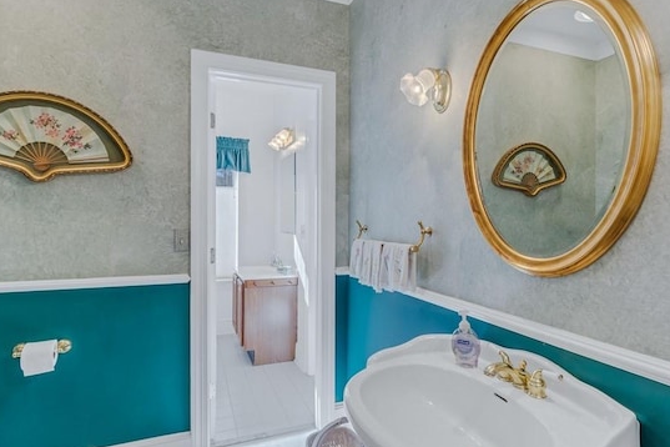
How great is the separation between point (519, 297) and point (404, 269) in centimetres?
54

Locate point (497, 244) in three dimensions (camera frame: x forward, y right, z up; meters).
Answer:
(1.17, 0.52, -0.07)

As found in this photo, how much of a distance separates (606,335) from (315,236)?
1.63m

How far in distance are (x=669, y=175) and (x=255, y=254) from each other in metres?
3.91

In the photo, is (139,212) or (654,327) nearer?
(654,327)

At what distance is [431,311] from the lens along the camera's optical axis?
1.49m

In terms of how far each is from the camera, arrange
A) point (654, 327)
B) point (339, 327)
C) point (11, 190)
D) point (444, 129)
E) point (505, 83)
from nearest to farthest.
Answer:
point (654, 327) → point (505, 83) → point (444, 129) → point (11, 190) → point (339, 327)

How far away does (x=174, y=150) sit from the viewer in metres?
1.97

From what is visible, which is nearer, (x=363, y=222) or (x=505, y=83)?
(x=505, y=83)

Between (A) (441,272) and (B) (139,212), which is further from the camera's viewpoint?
(B) (139,212)

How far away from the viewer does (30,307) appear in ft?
5.64

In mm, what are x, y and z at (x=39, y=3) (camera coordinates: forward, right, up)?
(1772, -1376, 1024)

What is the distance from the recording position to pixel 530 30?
1086 mm

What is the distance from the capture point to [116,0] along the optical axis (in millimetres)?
1890

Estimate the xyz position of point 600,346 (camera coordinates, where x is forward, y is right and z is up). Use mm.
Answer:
(876, 649, -301)

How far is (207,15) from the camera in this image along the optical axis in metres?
2.04

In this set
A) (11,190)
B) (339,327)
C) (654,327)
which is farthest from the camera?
(339,327)

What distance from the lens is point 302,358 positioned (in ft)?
10.4

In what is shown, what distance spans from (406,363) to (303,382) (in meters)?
2.01

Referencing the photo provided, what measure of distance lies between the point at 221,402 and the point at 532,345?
7.59ft

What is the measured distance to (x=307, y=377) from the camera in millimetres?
3036

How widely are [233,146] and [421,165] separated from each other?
117 inches

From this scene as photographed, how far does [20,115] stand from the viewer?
170 cm
